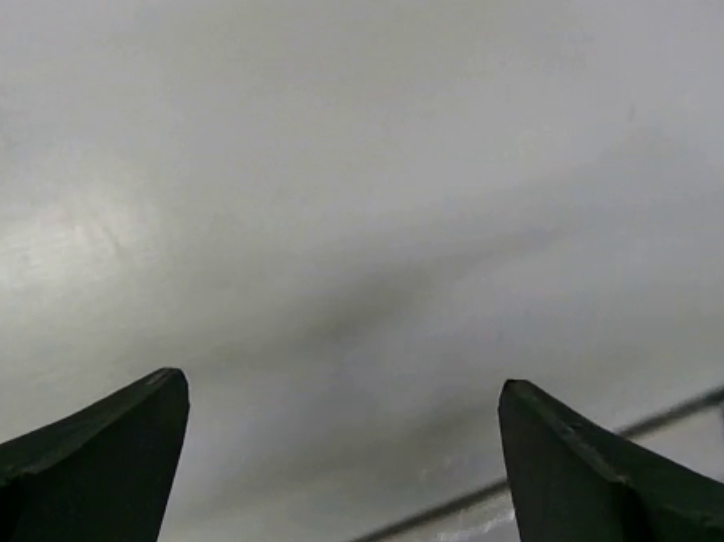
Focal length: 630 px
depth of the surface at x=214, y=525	0.237 m
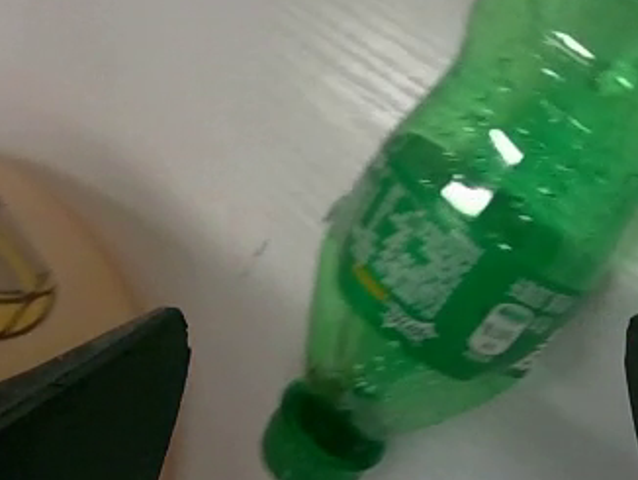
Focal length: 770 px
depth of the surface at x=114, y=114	0.260 m
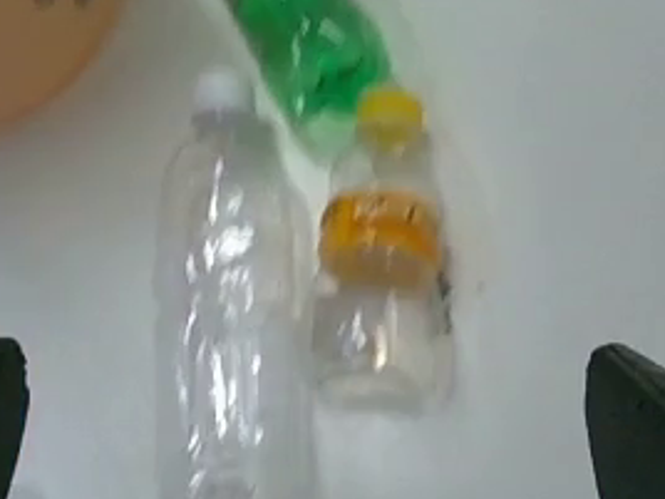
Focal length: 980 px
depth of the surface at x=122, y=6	0.540 m
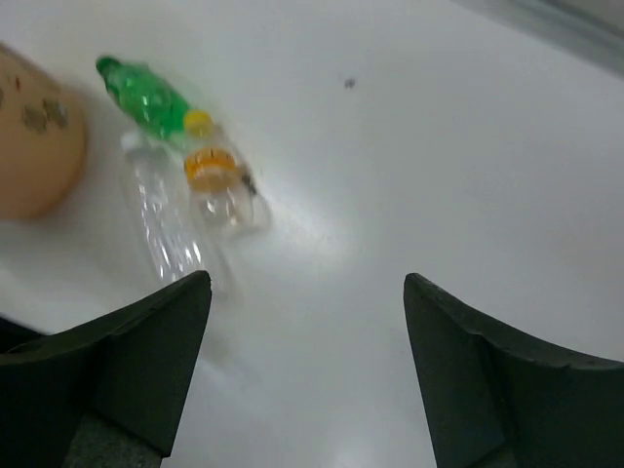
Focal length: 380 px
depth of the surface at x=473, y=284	0.394 m
